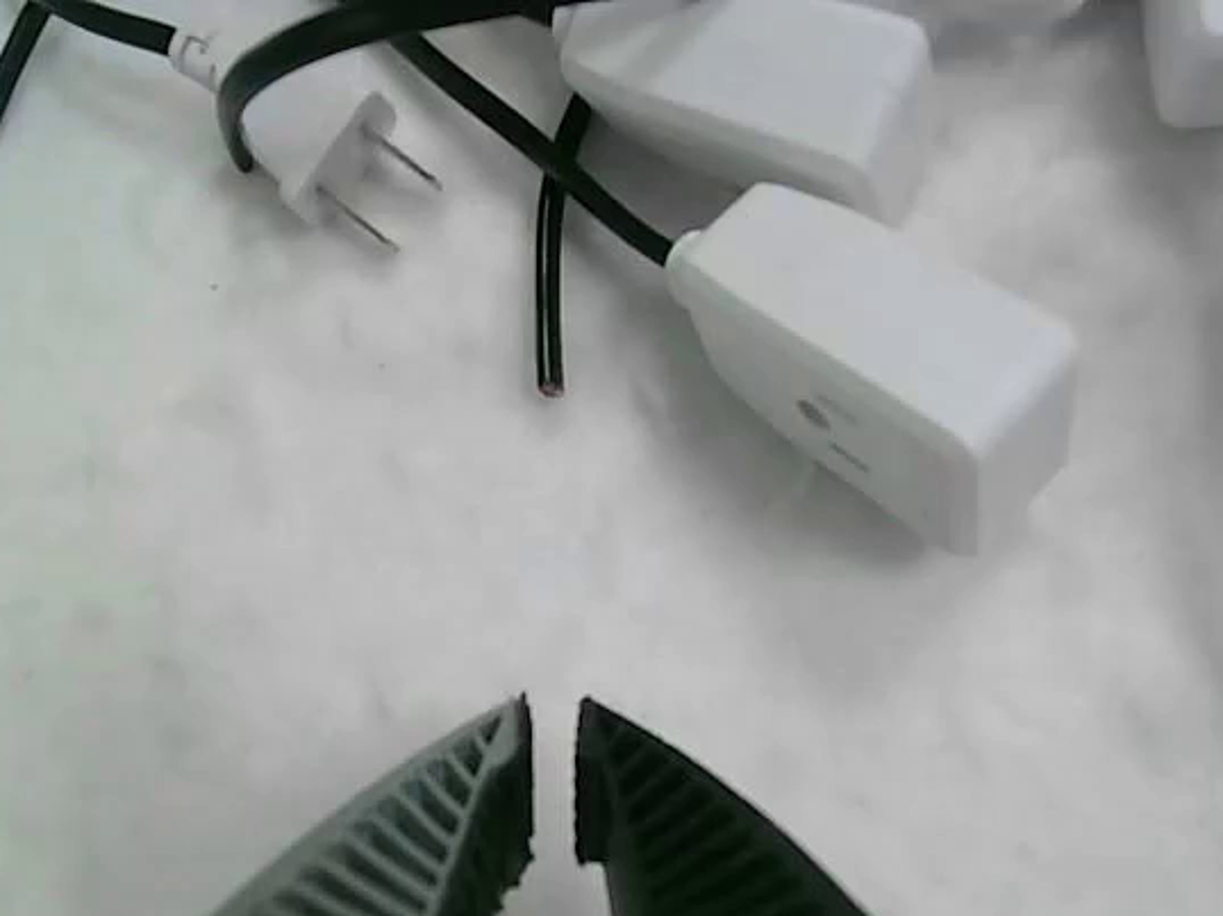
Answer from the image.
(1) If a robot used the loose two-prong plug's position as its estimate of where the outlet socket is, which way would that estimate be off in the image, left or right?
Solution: left
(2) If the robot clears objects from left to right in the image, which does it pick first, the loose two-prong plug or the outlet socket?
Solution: the loose two-prong plug
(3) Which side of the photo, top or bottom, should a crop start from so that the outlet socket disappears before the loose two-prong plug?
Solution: bottom
